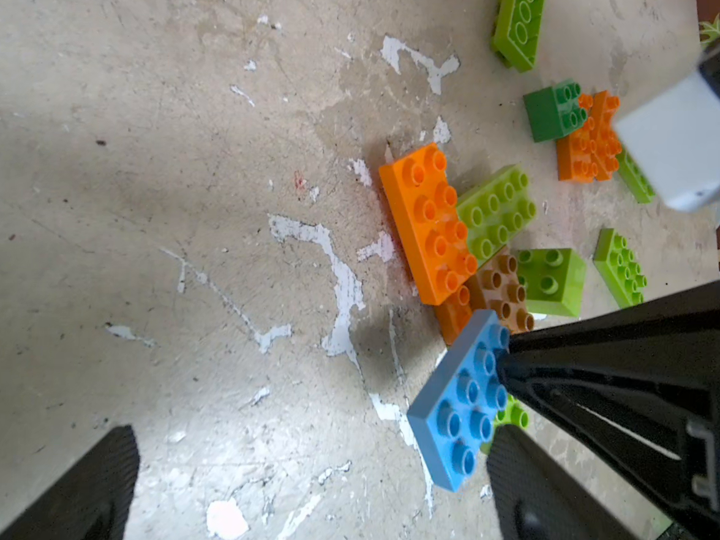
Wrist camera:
The orange brick at pixel (432,232): left or right of the hand?
1: right 2: left
Answer: 1
how far till the fingertips are even with the orange brick at pixel (432,232)
1: 3.9 in 2: 2.0 in
Answer: 1
